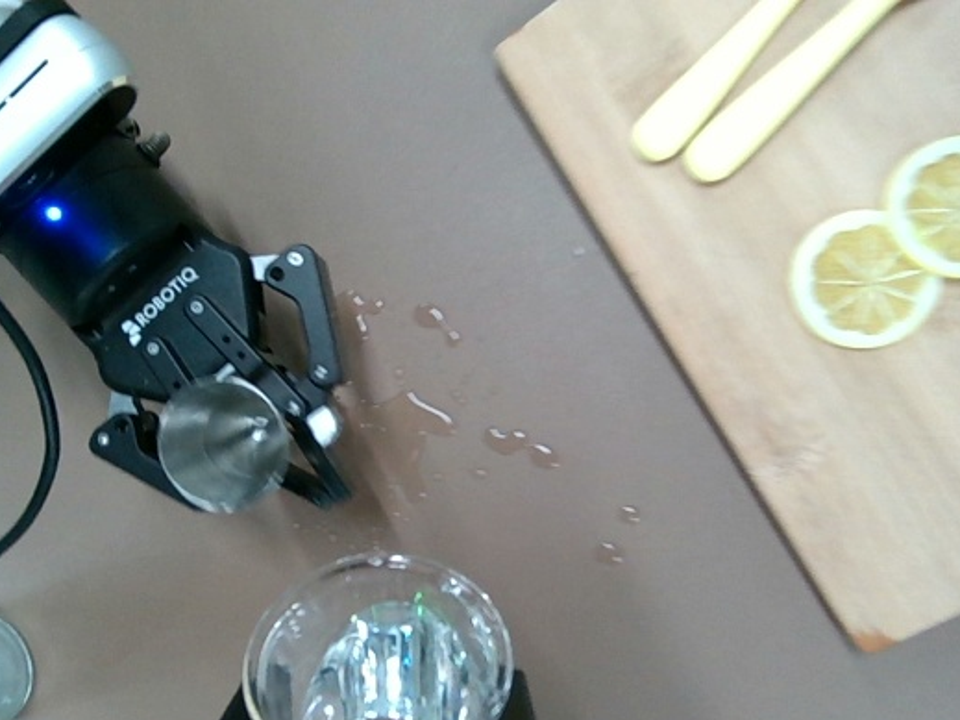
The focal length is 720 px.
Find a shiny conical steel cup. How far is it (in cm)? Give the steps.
Position in the image: (221, 434)
Edge pixels: (189, 387), (255, 498)
Span in pixels = √((255 − 189)² + (498 − 387)²) = 129 px
Actual span ≈ 4.5 cm
Distance from the camera = focal length × actual span ÷ span in pixels = 720 × 4.5 ÷ 129 = 25.1 cm
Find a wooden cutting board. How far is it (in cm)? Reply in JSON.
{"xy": [883, 454], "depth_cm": 31.2}
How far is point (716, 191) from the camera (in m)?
0.319
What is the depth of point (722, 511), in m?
0.344
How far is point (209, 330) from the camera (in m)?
0.259
